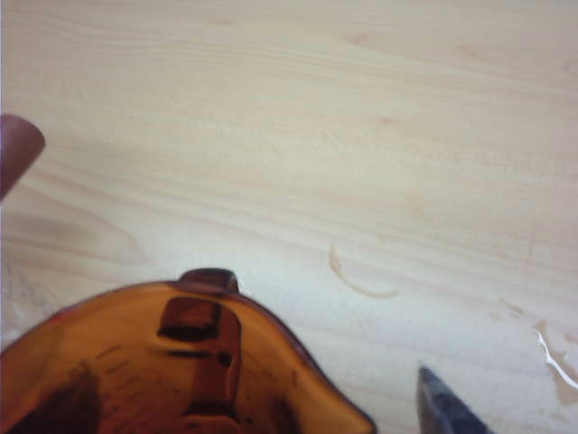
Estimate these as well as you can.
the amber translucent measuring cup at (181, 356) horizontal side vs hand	left
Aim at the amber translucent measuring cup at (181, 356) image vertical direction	up
